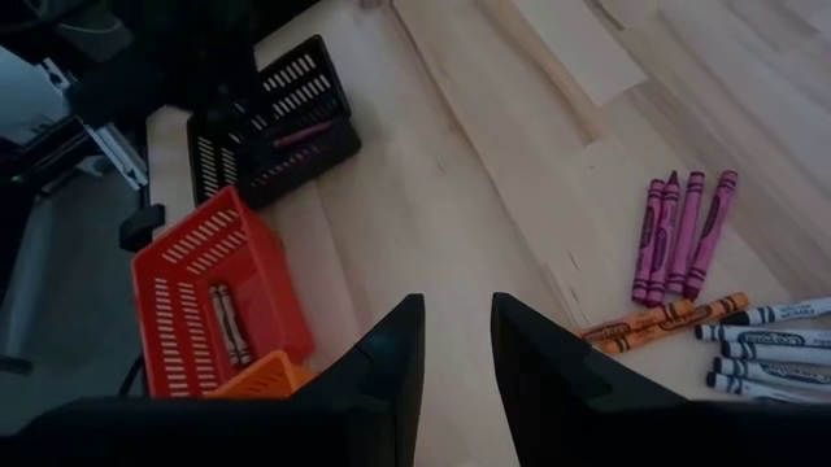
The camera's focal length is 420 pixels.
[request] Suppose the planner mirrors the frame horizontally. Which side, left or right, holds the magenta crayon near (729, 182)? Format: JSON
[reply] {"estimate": "left"}
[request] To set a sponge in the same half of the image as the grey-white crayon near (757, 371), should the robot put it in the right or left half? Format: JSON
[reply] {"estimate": "right"}
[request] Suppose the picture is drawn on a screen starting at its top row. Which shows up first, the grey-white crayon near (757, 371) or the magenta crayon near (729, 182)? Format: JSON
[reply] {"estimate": "the magenta crayon"}
